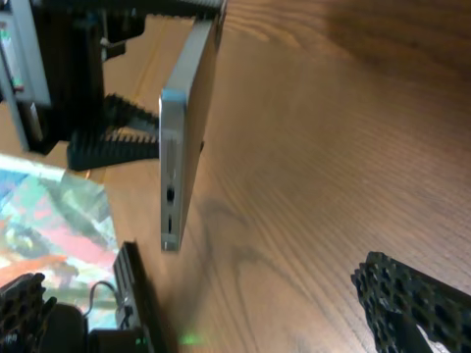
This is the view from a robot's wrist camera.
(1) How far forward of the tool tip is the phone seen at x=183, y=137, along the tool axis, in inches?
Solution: It's 1.1 in.
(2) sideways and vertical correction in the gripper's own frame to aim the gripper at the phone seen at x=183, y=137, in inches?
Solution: You'd move 0.1 in to the left and 1.5 in up.
